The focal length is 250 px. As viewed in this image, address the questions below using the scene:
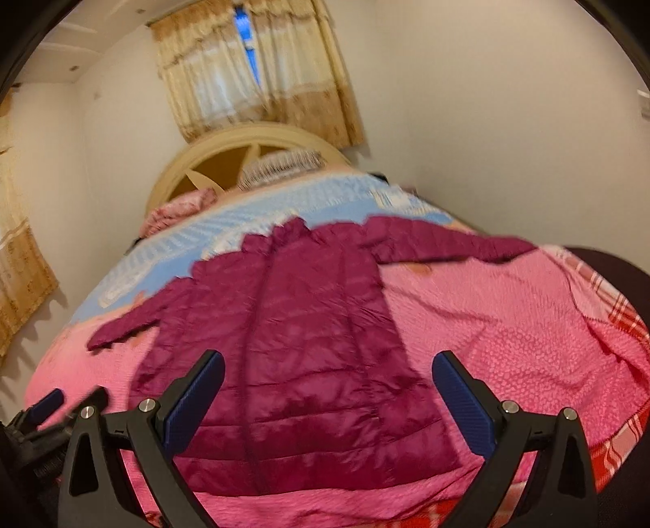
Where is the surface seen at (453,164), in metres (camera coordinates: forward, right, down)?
(1.458, 0.880, -0.807)

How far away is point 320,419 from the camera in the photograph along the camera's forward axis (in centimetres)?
24.3

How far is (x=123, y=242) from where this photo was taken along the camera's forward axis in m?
1.89

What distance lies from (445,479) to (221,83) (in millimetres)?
2351

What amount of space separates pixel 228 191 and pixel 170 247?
1033mm

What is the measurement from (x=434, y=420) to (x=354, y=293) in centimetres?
24.4

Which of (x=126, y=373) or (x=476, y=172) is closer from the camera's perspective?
(x=126, y=373)

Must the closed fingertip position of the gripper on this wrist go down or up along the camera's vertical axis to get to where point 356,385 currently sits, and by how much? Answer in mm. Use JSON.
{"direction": "down", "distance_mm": 86}

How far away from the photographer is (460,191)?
4.940 feet

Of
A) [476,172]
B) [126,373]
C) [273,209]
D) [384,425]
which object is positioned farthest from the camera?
[476,172]

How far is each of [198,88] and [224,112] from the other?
14.08 inches

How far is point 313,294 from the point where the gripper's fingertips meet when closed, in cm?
30.4

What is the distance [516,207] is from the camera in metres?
1.04

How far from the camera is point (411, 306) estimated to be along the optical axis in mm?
378

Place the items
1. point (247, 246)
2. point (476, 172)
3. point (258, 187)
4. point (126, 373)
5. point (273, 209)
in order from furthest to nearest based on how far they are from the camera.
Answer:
point (258, 187)
point (476, 172)
point (273, 209)
point (247, 246)
point (126, 373)

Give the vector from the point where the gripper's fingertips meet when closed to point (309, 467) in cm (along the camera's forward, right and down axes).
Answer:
(8.0, -2.0, 16.1)

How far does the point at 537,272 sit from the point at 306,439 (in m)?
0.48

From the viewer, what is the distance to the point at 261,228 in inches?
31.74

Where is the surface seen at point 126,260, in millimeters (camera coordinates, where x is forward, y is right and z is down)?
(1110, -1171, -112)

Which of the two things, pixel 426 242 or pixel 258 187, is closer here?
pixel 426 242

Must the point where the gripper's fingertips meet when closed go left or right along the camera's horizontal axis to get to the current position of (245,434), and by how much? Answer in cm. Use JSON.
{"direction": "left", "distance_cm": 9.8}

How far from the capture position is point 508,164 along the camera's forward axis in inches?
37.79

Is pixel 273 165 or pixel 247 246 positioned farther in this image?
pixel 273 165

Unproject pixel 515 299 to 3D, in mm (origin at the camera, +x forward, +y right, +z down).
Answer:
(326, 309, 33)

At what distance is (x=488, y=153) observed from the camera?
3.550 ft

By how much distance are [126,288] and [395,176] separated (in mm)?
2121

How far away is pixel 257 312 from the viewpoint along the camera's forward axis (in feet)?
1.37
